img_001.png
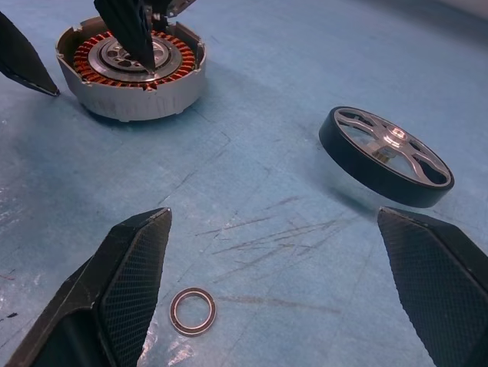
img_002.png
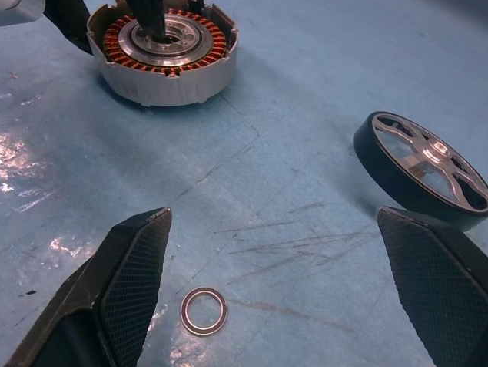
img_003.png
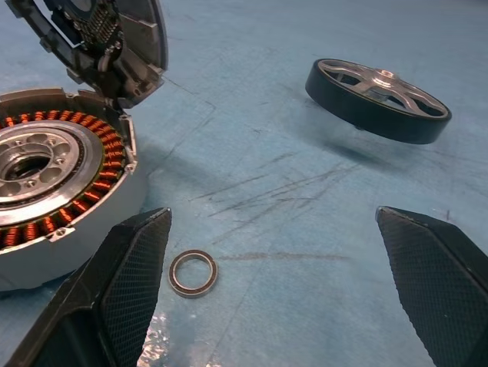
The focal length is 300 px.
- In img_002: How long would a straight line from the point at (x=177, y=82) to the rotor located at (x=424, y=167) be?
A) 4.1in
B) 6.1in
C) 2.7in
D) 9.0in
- B
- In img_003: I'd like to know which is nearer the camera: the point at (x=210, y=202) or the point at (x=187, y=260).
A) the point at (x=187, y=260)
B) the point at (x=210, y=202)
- A
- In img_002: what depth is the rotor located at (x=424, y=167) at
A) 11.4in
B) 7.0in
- B
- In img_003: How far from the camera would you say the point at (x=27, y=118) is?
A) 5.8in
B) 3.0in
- A
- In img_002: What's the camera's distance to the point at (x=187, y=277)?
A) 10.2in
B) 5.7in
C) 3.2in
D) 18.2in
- B
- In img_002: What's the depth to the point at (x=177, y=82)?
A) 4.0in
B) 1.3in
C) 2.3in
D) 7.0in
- D
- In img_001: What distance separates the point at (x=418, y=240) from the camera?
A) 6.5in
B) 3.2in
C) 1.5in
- B
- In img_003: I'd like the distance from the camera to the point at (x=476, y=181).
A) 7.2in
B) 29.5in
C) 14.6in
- A
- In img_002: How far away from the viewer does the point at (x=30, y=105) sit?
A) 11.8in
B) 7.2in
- B
